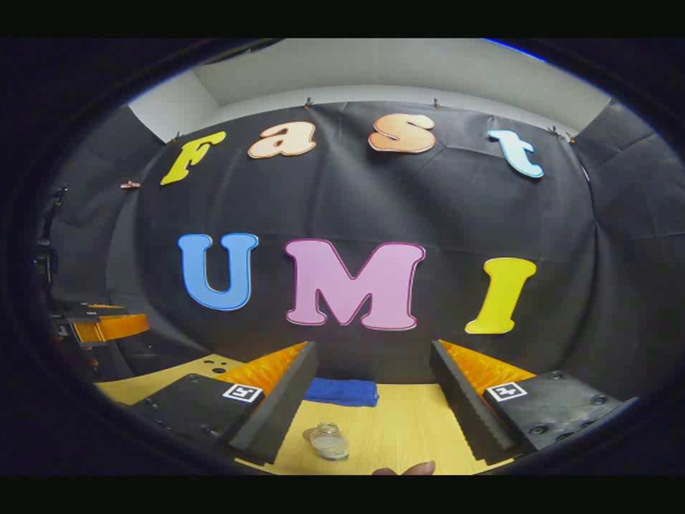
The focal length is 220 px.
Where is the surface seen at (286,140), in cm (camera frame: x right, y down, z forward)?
(-21.3, -46.5, 62.0)

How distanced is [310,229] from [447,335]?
0.53 m

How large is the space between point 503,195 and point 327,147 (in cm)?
55.7

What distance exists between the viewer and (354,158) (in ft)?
1.86

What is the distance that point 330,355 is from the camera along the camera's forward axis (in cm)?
60.1

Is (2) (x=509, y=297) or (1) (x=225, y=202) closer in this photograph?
(2) (x=509, y=297)

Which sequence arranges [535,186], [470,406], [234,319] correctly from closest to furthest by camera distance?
[470,406] → [535,186] → [234,319]

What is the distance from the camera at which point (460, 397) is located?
6.5cm

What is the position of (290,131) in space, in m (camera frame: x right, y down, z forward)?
(-0.209, -0.512, 0.619)

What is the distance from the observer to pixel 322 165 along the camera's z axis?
22.75 inches

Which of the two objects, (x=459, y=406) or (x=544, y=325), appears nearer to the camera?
(x=459, y=406)

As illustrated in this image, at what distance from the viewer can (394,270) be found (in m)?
0.56

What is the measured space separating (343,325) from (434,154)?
62.7 cm

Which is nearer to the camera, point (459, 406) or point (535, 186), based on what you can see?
point (459, 406)

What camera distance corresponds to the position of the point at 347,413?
0.51 meters

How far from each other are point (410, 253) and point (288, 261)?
337 mm

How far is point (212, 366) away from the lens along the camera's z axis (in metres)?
0.67

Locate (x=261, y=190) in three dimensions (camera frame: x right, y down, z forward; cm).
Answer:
(-26.2, -23.9, 61.5)

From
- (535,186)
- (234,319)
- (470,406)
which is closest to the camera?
(470,406)

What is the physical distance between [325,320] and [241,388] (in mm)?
542

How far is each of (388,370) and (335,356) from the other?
180mm

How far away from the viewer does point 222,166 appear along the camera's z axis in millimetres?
594

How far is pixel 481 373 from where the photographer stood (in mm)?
76
